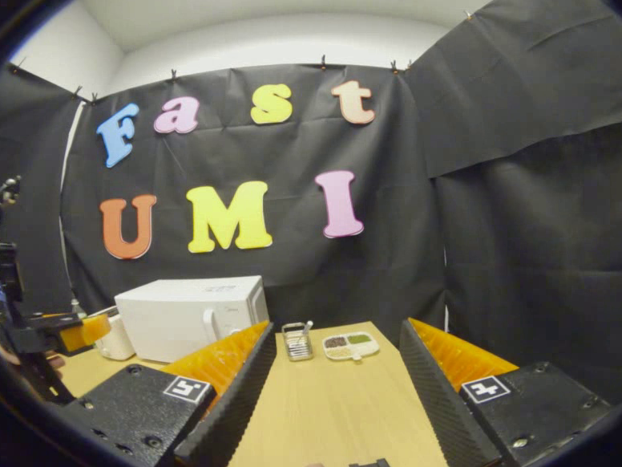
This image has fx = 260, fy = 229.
1. Compute the depth of the spot at <358, 82> in camera coordinates. In cm, please.
105.9 cm
2. Find the distance between the spot at <406, 225> and the camera. In cm, please.
102.5 cm
3. Which is the more faraway one, the spot at <484, 161> or the spot at <259, 241>?
the spot at <259, 241>
4. As seen in the photo, which lies farther from the camera: the spot at <409, 74> or the spot at <457, 67>?
the spot at <409, 74>
5. what depth is the spot at <376, 243> at
In cm, please.
103.1 cm
6. How much is the distance from the spot at <358, 82> to the spot at <376, 243>, in cm?
90.0 cm
